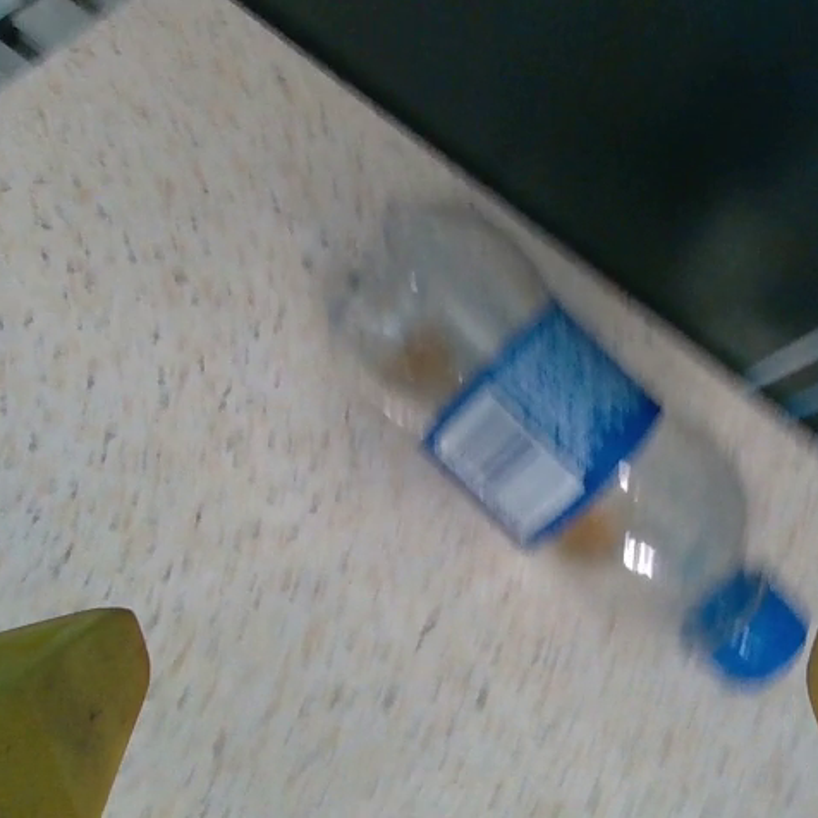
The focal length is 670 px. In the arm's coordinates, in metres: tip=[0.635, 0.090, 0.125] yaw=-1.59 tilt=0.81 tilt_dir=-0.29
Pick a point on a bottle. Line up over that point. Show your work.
Bottle: at (600, 478)
Where the gripper would land: (377, 630)
Error right in the image ≈ 0.048 m
Error up in the image ≈ 0.037 m
Image right, in the arm's axes = (cos(yaw), sin(yaw)) = (cos(-1.59), sin(-1.59)) = (-0.019, -1.000)
Image up, in the arm's axes = (-sin(yaw), cos(yaw)) = (1.000, -0.019)
Move = error right × image right + error up × image up = 0.048 × (-0.019, -1.000) + 0.037 × (1.000, -0.019) = (0.036, -0.049) m
Goal = tip + move = (0.635, 0.090) + (0.036, -0.049) = (0.671, 0.041) m
Distance to move = √(0.036² + (-0.049)²) = 0.061 m
Lined up to begin with (within 0.02 m)? 0.061 ≥ 0.02, so no
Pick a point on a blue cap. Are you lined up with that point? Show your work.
Blue cap: at (746, 628)
Where the gripper would land: (377, 630)
Error right in the image ≈ 0.092 m
Error up in the image ≈ 0.001 m
Image right, in the arm's axes = (cos(yaw), sin(yaw)) = (cos(-1.59), sin(-1.59)) = (-0.019, -1.000)
Image up, in the arm's axes = (-sin(yaw), cos(yaw)) = (1.000, -0.019)
Move = error right × image right + error up × image up = 0.092 × (-0.019, -1.000) + 0.001 × (1.000, -0.019) = (-0.001, -0.092) m
Goal = tip + move = (0.635, 0.090) + (-0.001, -0.092) = (0.634, -0.002) m
Distance to move = √((-0.001)² + (-0.092)²) = 0.092 m
Lined up (within 0.02 m)? 0.092 ≥ 0.02, so no
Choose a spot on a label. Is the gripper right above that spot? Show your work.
Label: at (537, 435)
Where the gripper would land: (377, 630)
Error right in the image ≈ 0.032 m
Error up in the image ≈ 0.048 m
Image right, in the arm's axes = (cos(yaw), sin(yaw)) = (cos(-1.59), sin(-1.59)) = (-0.019, -1.000)
Image up, in the arm's axes = (-sin(yaw), cos(yaw)) = (1.000, -0.019)
Move = error right × image right + error up × image up = 0.032 × (-0.019, -1.000) + 0.048 × (1.000, -0.019) = (0.047, -0.033) m
Goal = tip + move = (0.635, 0.090) + (0.047, -0.033) = (0.682, 0.057) m
Distance to move = √(0.047² + (-0.033)²) = 0.057 m
Lined up (within 0.02 m)? 0.057 ≥ 0.02, so no
